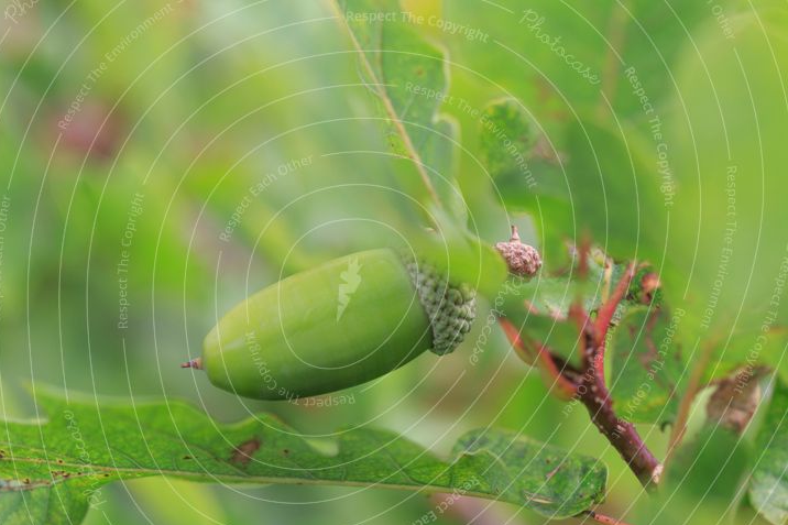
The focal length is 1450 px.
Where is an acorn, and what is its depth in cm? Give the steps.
Position in the image: (337, 326)
Endpoints: (183, 365), (473, 291)
Apparent size = √((473 − 183)² + (365 − 291)²) = 299 px
True size ≈ 3.1 cm
Distance from the camera = focal length × true size / apparent size = 1450 × 3.1 / 299 = 15.0 cm
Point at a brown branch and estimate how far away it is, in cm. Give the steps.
Position in the image: (609, 415)
Endpoints: (584, 331), (650, 488)
Apparent size = √((650 − 584)² + (488 − 331)²) = 170 px
True size ≈ 1.9 cm
Distance from the camera = focal length × true size / apparent size = 1450 × 1.9 / 170 = 16.2 cm
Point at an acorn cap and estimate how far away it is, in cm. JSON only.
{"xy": [444, 305], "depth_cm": 15.5}
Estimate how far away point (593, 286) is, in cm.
16.1
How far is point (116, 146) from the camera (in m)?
0.205
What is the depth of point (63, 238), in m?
0.200
